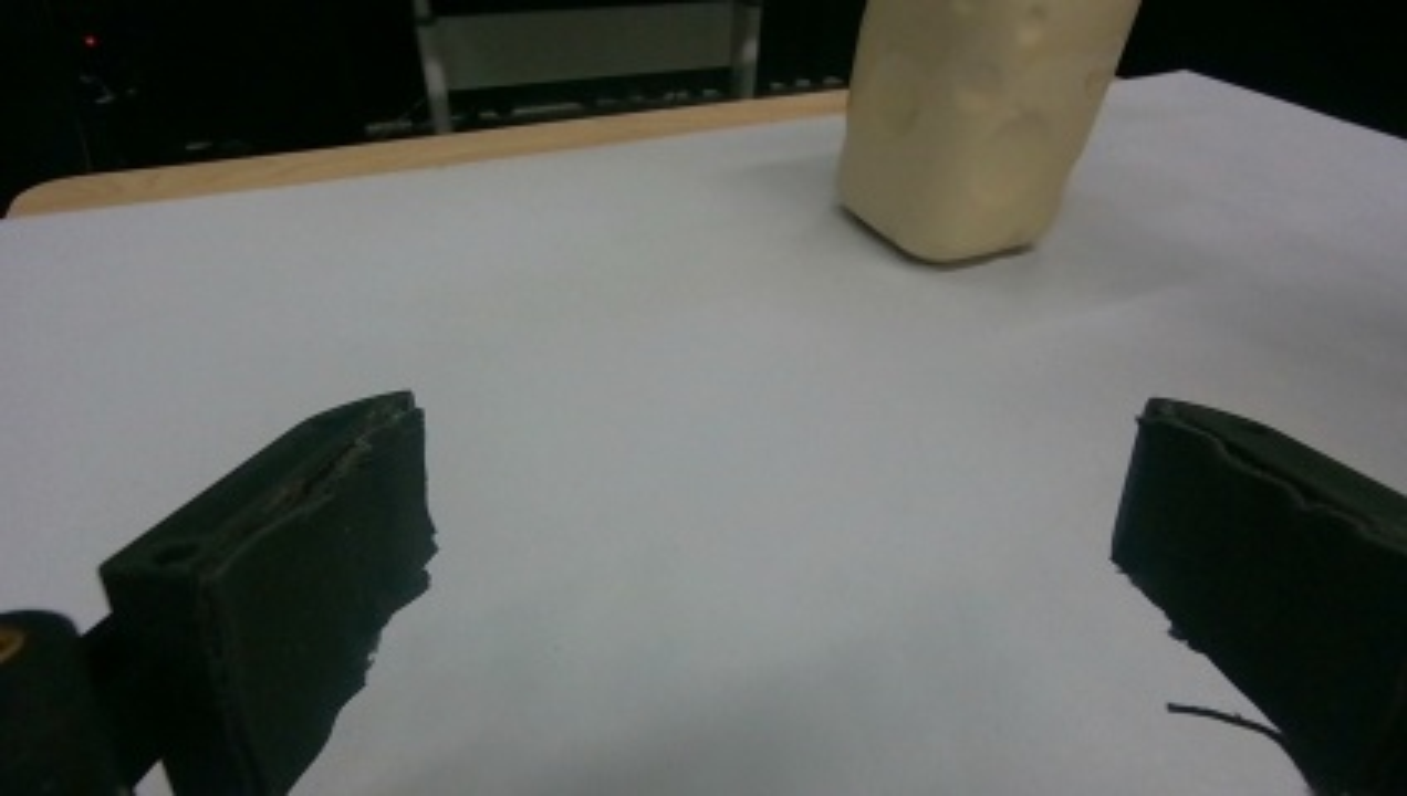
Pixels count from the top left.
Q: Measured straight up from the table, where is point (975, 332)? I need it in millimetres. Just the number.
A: 0
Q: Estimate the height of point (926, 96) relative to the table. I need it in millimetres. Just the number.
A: 69
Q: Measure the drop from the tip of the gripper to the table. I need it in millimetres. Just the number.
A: 76
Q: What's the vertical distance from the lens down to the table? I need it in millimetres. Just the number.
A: 153
